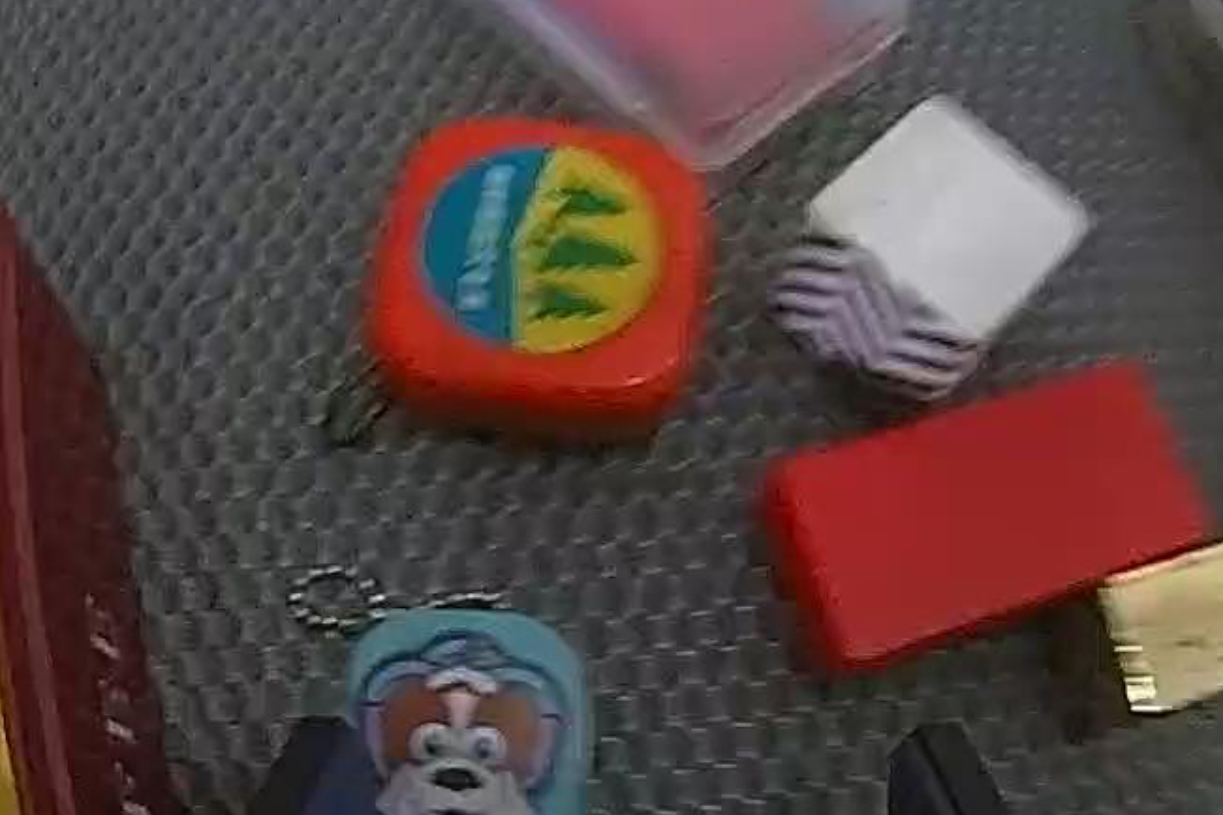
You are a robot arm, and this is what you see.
[request] If the image's left-right axis were kept as is, which side of the red block at (977, 538) would the teal dog-face keychain be on: left or right?
[reply] Left.
[request] If my eyes are on the round red tape measure and I'm where the camera is, should I glance right or left to spot the red block at (977, 538)?
[reply] Right.
[request] With a gradient filter shading the upper part of the frame, which of the round red tape measure or the teal dog-face keychain receives heavier shading?
[reply] The round red tape measure.
